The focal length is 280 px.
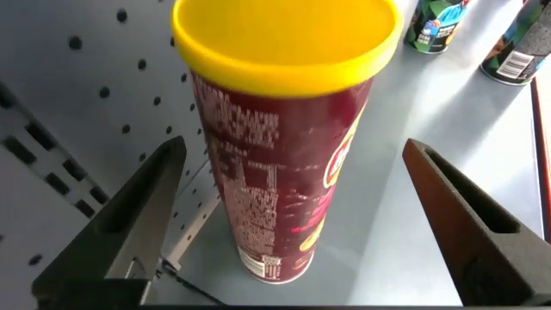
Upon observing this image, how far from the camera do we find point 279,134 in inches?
3.42

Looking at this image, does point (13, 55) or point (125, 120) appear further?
point (125, 120)

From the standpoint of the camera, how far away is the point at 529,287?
6.7cm

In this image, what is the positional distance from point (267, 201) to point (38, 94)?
0.321ft

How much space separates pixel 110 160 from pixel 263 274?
128 mm

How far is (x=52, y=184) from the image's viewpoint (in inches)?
5.01

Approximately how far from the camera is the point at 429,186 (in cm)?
10.7

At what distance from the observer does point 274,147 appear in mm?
92

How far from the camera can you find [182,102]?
7.37 inches

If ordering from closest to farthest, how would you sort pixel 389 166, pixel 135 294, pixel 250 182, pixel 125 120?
pixel 135 294, pixel 250 182, pixel 125 120, pixel 389 166

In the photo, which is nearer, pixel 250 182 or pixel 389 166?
pixel 250 182

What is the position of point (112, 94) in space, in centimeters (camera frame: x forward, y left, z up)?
(13.8, 7.9, 3.3)

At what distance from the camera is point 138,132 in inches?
6.35

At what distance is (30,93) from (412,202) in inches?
11.51

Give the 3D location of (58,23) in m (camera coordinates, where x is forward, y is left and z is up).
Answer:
(0.108, 0.082, 0.053)

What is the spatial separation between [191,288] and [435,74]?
41.8 cm

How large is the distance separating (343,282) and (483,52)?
0.44 meters

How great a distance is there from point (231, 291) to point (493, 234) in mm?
196

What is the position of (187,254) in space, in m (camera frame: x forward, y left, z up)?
(0.247, 0.076, -0.079)

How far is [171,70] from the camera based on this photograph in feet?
0.55

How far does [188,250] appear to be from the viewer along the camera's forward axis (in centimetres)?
25.0

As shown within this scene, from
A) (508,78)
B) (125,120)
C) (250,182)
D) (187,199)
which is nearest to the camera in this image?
(250,182)

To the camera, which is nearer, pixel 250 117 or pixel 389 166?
pixel 250 117
